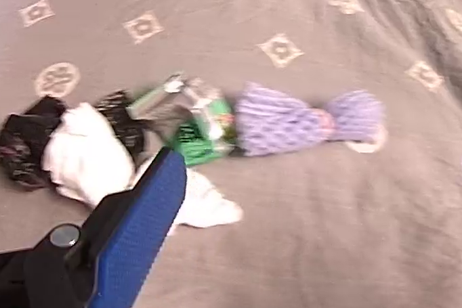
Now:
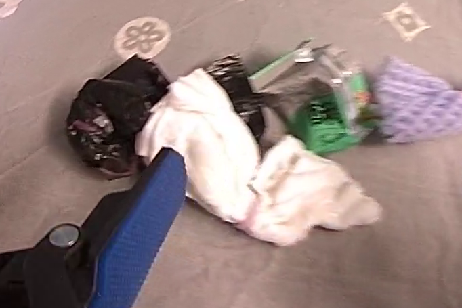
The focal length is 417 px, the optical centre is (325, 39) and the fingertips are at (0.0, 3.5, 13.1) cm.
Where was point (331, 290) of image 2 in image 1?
[197, 276]
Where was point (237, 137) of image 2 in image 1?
[116, 155]
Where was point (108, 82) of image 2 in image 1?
[25, 117]
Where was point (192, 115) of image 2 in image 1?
[80, 138]
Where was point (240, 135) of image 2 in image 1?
[118, 153]
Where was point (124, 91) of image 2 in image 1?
[35, 122]
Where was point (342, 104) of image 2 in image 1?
[202, 125]
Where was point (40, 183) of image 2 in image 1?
out of view
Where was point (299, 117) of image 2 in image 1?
[174, 137]
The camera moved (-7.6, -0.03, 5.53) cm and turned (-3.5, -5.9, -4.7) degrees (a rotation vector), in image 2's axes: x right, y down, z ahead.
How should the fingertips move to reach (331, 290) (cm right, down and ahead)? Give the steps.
In image 1: (197, 276)
Lens distortion: too large to triangulate
Estimated depth ≈ 19.8 cm
Right of the camera ≈ 0.4 cm
Down from the camera ≈ 13.7 cm
Offset = (right, down, depth) - fingertips = (0.4, 13.7, 19.8) - (0.0, 3.5, 13.1) = (0.4, 10.2, 6.7) cm
Between the fingers? no
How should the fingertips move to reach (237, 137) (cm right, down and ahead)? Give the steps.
In image 1: (116, 155)
Lens distortion: too large to triangulate
Estimated depth ≈ 21.4 cm
Right of the camera ≈ -4.7 cm
Down from the camera ≈ 5.2 cm
Offset = (right, down, depth) - fingertips = (-4.7, 5.2, 21.4) - (0.0, 3.5, 13.1) = (-4.7, 1.7, 8.3) cm
Between the fingers? no
